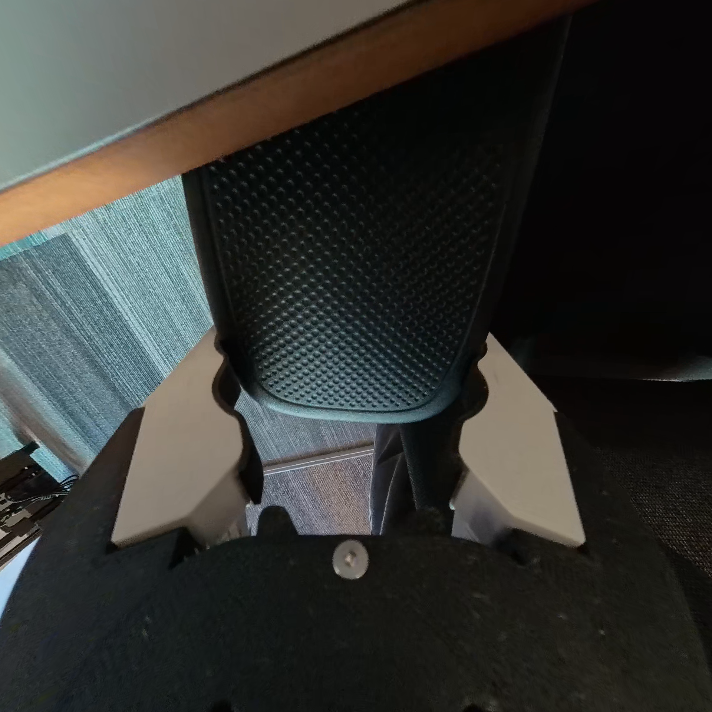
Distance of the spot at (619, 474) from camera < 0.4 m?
Yes.
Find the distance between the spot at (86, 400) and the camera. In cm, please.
Roughly 101.6 cm.
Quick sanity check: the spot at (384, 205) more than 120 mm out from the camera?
No.
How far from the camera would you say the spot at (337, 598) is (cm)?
Roughly 4.6 cm.
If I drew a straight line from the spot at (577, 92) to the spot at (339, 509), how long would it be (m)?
Roughly 1.274 m.
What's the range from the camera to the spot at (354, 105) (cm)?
Roughly 7.5 cm.
